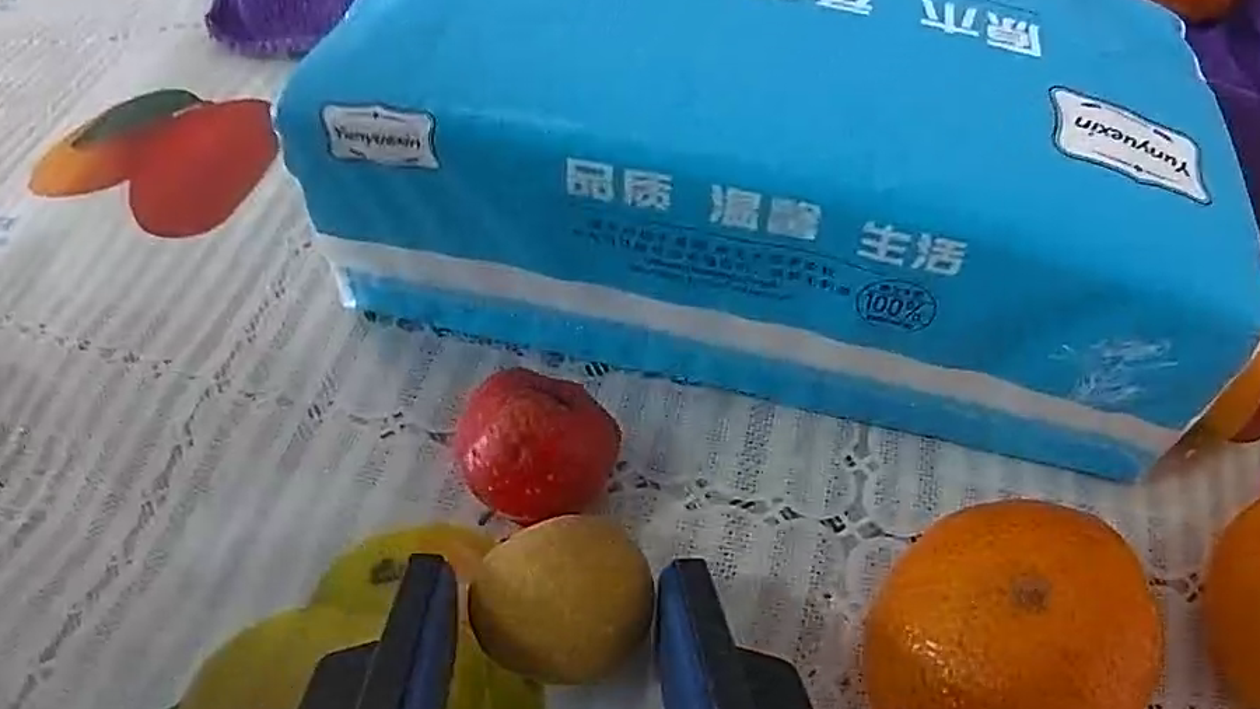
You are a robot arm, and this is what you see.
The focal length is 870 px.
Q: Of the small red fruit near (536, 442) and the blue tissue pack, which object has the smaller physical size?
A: small red fruit
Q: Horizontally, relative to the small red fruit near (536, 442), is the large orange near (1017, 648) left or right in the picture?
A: right
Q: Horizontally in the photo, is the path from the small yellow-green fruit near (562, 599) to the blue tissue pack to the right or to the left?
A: right
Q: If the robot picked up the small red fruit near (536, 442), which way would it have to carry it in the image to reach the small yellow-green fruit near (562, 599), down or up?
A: down
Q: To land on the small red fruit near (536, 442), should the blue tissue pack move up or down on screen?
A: down
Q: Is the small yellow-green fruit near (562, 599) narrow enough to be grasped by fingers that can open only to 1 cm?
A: No.
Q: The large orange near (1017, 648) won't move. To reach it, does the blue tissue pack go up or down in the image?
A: down
